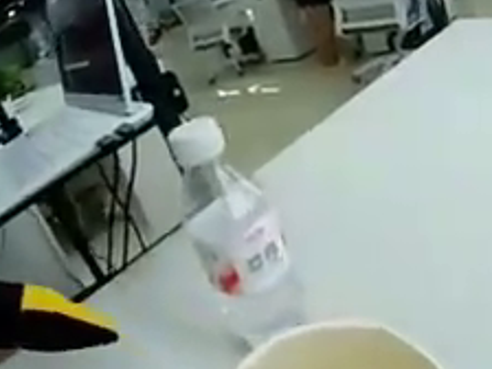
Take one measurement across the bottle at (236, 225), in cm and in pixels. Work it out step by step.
True span ≈ 5.8 cm
Endpoints: (191, 244), (274, 210)
Span in pixels = √((274 − 191)² + (244 − 210)²) = 90 px
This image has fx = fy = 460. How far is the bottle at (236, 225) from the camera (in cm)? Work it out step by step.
Depth = focal length × true span ÷ span in pixels = 460 × 5.8 ÷ 90 = 29.6 cm
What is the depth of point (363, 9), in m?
2.55
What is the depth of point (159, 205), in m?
2.11
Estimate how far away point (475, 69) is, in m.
0.62
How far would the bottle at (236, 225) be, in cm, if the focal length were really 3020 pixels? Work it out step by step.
Depth = focal length × true span ÷ span in pixels = 3020 × 5.8 ÷ 90 = 194.6 cm
